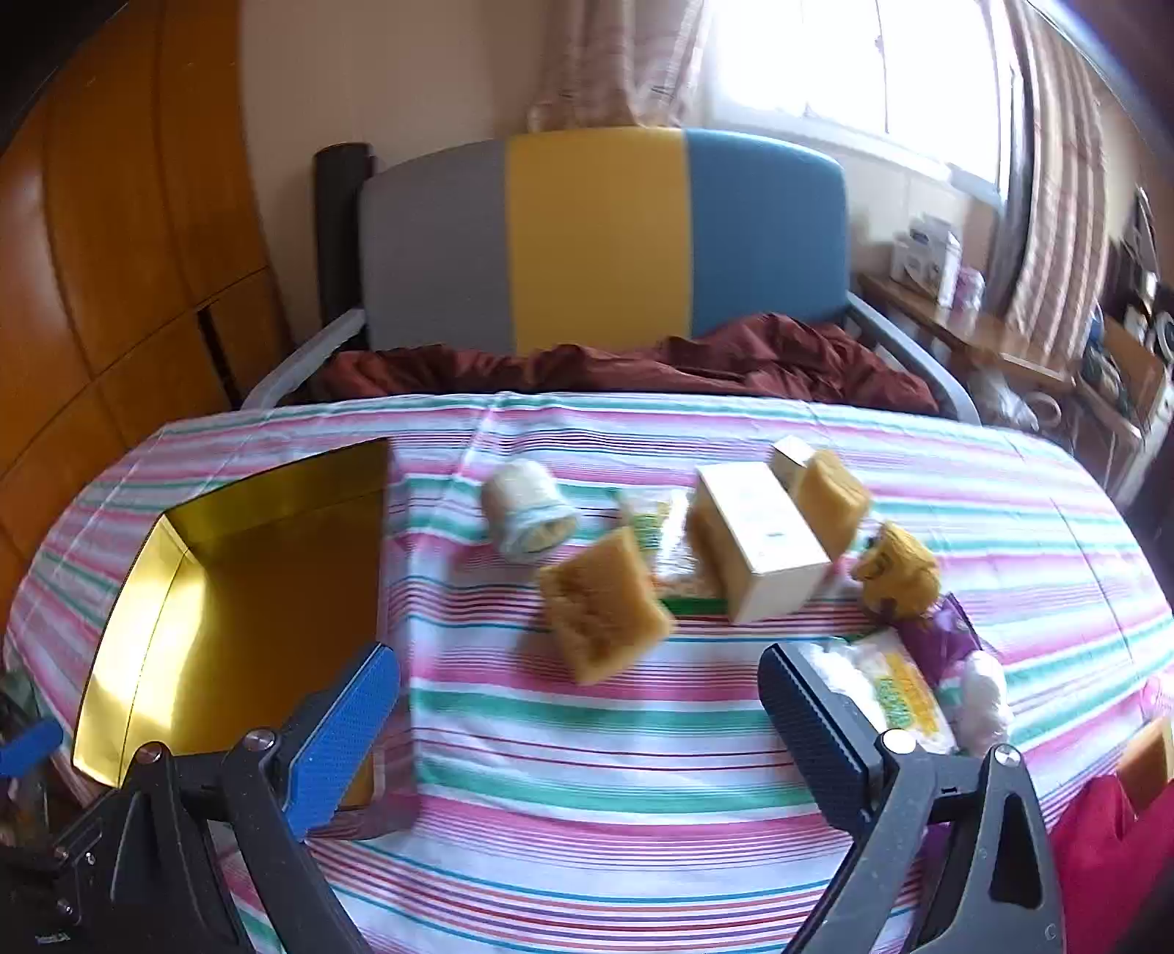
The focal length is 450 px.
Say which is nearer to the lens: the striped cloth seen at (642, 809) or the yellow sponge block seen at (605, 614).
The striped cloth.
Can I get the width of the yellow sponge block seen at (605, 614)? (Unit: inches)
Roughly 2 inches.
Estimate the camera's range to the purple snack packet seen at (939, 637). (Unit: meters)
Roughly 0.21 meters.
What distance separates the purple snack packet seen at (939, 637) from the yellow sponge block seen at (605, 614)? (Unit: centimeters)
Roughly 21 centimeters.
